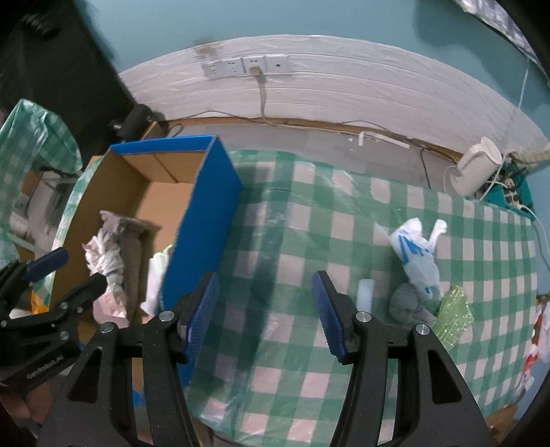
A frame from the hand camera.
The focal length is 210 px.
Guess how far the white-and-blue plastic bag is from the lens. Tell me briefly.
I'd say 19.5 centimeters.

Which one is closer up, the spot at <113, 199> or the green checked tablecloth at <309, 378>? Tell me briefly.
The green checked tablecloth at <309, 378>.

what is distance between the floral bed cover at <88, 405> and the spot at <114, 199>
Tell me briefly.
This image doesn't seem to have a floral bed cover in it.

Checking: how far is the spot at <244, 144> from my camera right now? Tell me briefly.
85.1 centimeters, roughly.

